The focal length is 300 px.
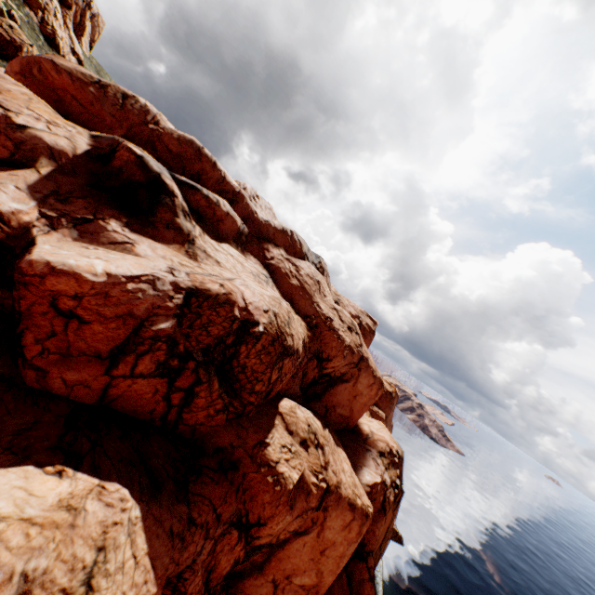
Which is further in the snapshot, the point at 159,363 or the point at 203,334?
the point at 203,334

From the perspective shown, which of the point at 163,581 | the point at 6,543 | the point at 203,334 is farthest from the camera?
the point at 203,334

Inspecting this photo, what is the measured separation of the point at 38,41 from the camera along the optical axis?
5662 centimetres

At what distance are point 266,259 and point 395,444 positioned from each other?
29.7 meters

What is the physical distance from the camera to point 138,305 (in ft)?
49.3

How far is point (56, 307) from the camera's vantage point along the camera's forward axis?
13438mm

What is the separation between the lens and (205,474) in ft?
54.9

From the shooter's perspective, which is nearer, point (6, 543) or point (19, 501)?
point (6, 543)

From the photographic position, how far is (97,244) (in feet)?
56.4

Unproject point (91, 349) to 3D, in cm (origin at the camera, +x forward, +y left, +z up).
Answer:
(1445, 1000, -251)

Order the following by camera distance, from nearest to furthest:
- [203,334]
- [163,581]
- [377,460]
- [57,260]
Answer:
[163,581] → [57,260] → [203,334] → [377,460]

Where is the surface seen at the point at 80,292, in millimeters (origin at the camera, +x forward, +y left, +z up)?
(13453, 9817, 231)

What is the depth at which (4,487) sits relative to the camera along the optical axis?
9.61 m

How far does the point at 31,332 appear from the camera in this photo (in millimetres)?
13414

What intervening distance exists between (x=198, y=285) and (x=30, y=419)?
948 cm

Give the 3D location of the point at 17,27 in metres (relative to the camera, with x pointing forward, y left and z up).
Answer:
(50.62, 47.70, 45.96)

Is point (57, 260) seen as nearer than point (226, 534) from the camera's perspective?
Yes

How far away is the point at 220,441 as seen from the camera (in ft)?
60.4

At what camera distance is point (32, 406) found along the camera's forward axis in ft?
41.4

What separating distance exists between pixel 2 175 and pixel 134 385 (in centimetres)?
1298

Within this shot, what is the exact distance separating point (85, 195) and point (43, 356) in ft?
35.3

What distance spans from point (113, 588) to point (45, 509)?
11.4ft

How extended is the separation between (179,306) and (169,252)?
5.23 meters
